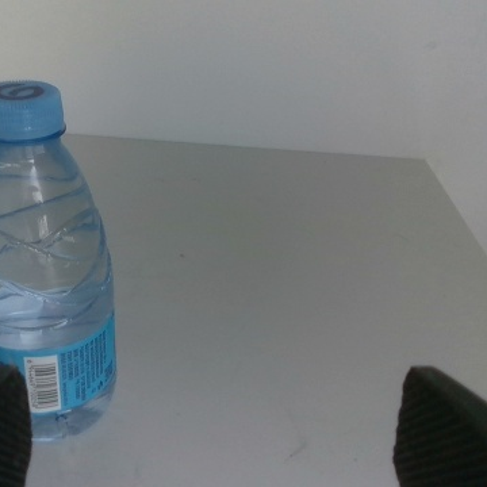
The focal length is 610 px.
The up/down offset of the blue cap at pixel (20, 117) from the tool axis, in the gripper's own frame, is 4 centimeters up.
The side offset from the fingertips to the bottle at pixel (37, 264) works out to 6 centimeters to the left.
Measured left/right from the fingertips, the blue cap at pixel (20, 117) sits 6 centimeters to the left.
